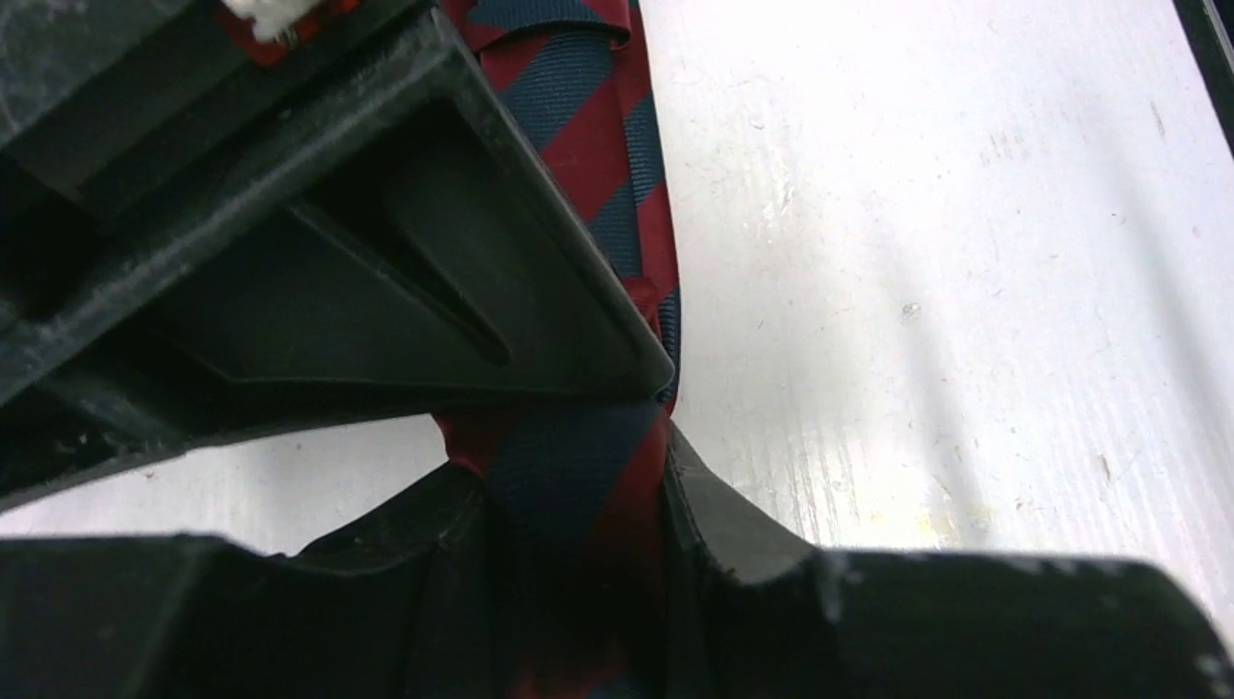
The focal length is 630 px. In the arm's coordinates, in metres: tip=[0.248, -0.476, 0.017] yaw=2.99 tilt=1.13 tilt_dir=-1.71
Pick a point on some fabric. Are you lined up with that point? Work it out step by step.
Fabric: pixel (568, 457)
Spot straight below the gripper: (591, 428)
Offset right in the picture ≈ -0.002 m
Offset up in the picture ≈ -0.009 m
Picture right, in the arm's axes = (cos(yaw), sin(yaw)) = (cos(2.99), sin(2.99)) = (-0.989, 0.151)
Picture up, in the arm's axes = (-sin(yaw), cos(yaw)) = (-0.151, -0.989)
Move = offset right * picture right + offset up * picture up = -0.002 * (-0.989, 0.151) + (-0.009) * (-0.151, -0.989) = (0.003, 0.009) m
New position = tip + move = (0.248, -0.476) + (0.003, 0.009) = (0.251, -0.467) m
Distance to move = sqrt(0.003^2 + 0.009^2) = 0.009 m
Lined up (within 0.02 m)? 0.009 < 0.02, so yes
